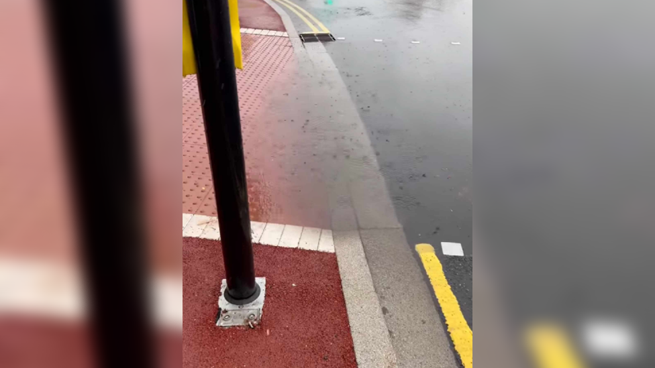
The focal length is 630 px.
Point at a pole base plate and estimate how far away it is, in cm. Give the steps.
Pixel: (240, 311)
Opposite edges: (216, 320), (265, 295)
Apparent span = sqrt((265 - 216)^2 + (320 - 295)^2) = 55 px
True span: about 22.0 cm
Distance from the camera = focal length * true span / apparent span = 630 * 22.0 / 55 = 252.0 cm
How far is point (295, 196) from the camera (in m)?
3.38
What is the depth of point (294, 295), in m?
2.65
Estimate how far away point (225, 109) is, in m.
2.14
